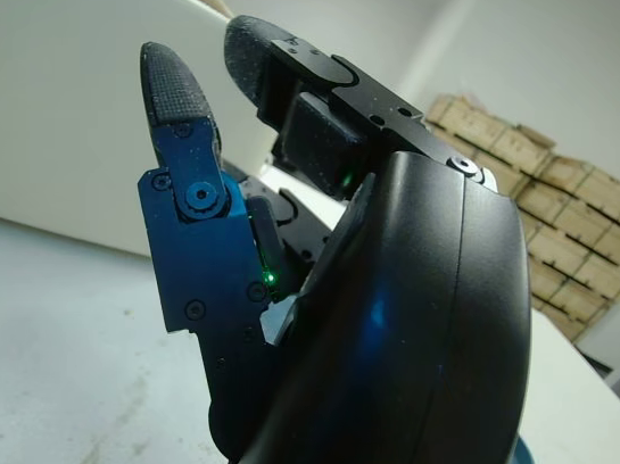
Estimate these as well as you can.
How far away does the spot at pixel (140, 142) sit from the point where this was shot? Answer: 19.6 cm.
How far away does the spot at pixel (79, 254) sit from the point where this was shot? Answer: 20.9 cm.
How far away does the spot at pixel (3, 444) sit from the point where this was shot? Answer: 11.4 cm.
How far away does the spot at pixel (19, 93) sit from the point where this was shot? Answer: 16.4 cm.
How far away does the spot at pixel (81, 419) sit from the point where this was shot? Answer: 13.5 cm.
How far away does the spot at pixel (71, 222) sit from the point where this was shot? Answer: 20.4 cm.
